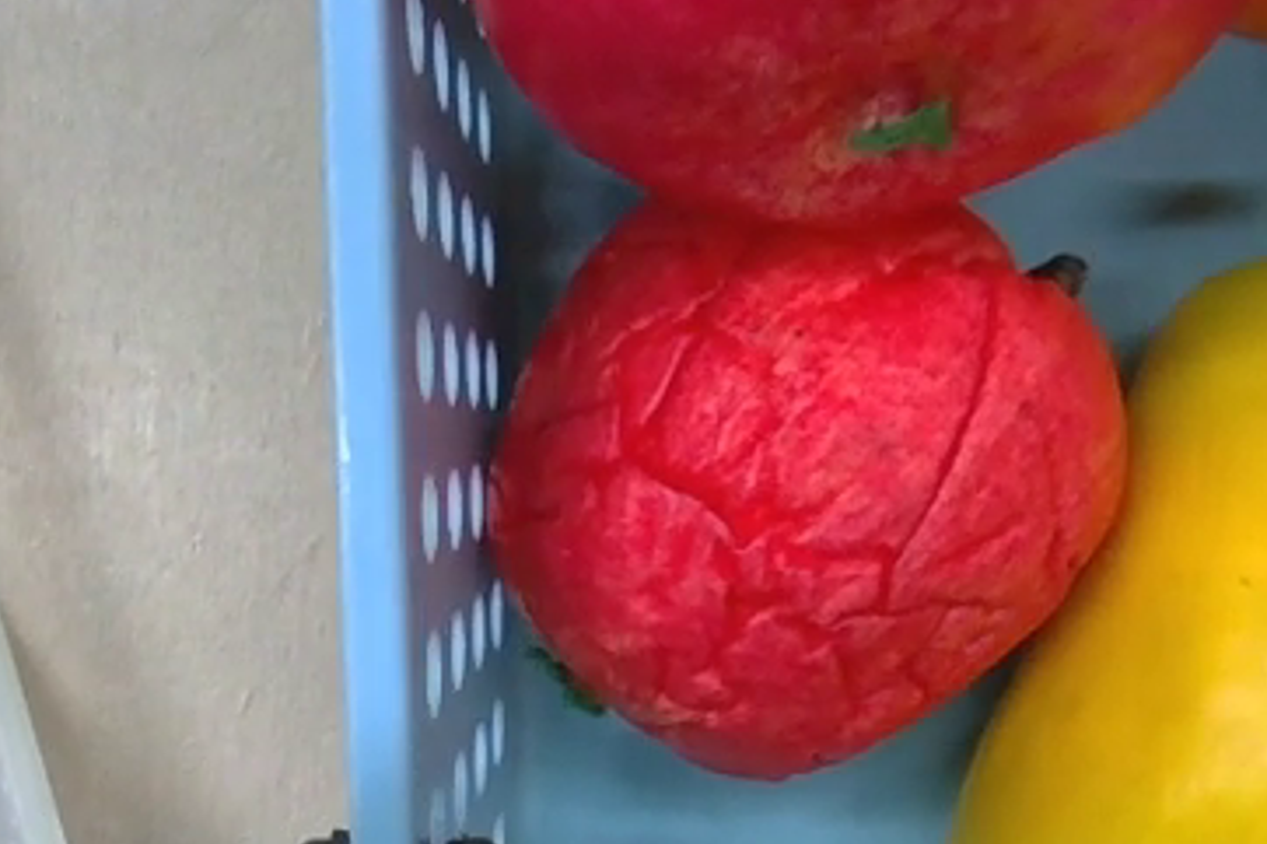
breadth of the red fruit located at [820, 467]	5.9 centimeters
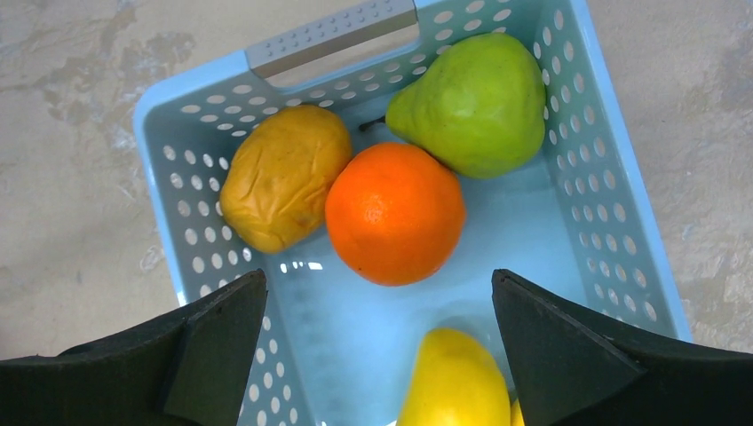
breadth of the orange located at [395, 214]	6.8 centimeters
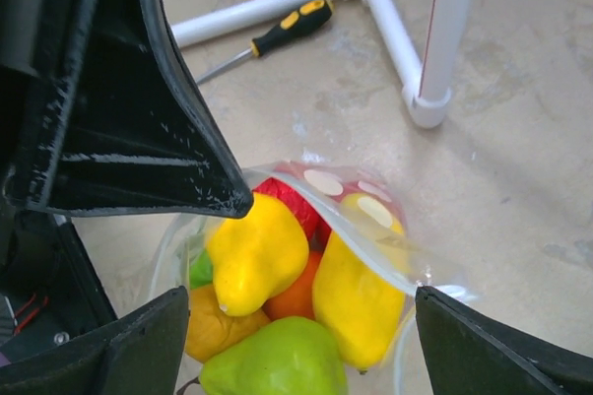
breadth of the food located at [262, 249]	7.2 centimeters
